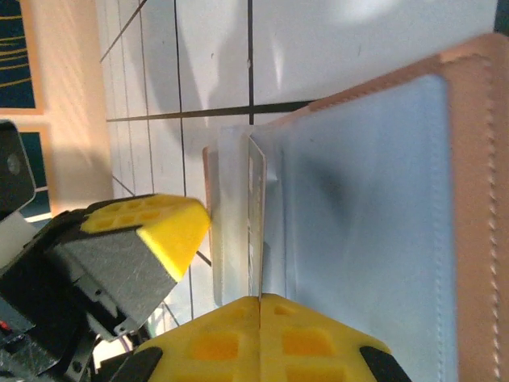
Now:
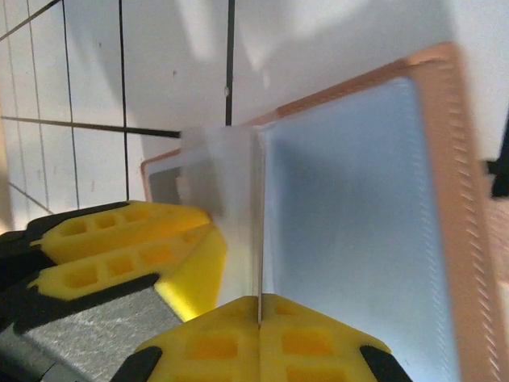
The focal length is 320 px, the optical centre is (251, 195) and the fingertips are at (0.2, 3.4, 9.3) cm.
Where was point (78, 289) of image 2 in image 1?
[99, 228]
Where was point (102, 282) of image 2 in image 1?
[113, 226]
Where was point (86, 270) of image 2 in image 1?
[108, 221]
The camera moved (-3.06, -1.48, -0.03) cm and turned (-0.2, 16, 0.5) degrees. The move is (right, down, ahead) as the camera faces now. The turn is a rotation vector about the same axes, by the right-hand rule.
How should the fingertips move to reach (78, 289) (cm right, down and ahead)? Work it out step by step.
Same point in image 1: (99, 228)
Lens distortion: small
With the camera's turn undone = (99, 228) rotated by (0.2, -16, -0.5) degrees = (-31, 236)
Parallax in x = -31 - 78 = -109 px
Pixels from centre = -31 - 251 = -282 px
Depth = (focal length × move right - pixels from centre × move ahead) / parallax = (320 × (-3.06) - (-282) × (-0.03)) / (-109) = (-979.2 - 8.46) / (-109) = -987.66 / (-109) = 9.1 cm
Right of the camera = (x - centre x) × depth / focal length = (78 - 251) × 9.1 / 320 = -4.9 cm
Down from the camera = (y - centre y) × depth / focal length = (289 - 195) × 9.1 / 320 = 2.7 cm
Offset = (right, down, depth) - fingertips = (-4.9, 2.7, 9.1) - (0.2, 3.4, 9.3) = (-5.1, -0.7, -0.2) cm
Would closing now pinch that exact spot? no
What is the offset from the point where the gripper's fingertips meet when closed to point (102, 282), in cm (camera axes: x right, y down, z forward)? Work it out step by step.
Same point in image 1: (113, 226)
Lens distortion: small
With the camera's turn undone = (113, 226) rotated by (0.2, -16, -0.5) degrees = (-11, 232)
Parallax in x = -11 - 102 = -113 px
Pixels from centre = -11 - 251 = -262 px
Depth = (focal length × move right - pixels from centre × move ahead) / parallax = (320 × (-3.06) - (-262) × (-0.03)) / (-113) = (-979.2 - 7.86) / (-113) = -987.06 / (-113) = 8.7 cm
Right of the camera = (x - centre x) × depth / focal length = (102 - 251) × 8.7 / 320 = -4.1 cm
Down from the camera = (y - centre y) × depth / focal length = (282 - 195) × 8.7 / 320 = 2.4 cm
Offset = (right, down, depth) - fingertips = (-4.1, 2.4, 8.7) - (0.2, 3.4, 9.3) = (-4.3, -1.0, -0.6) cm
Would closing now pinch that exact spot? maybe
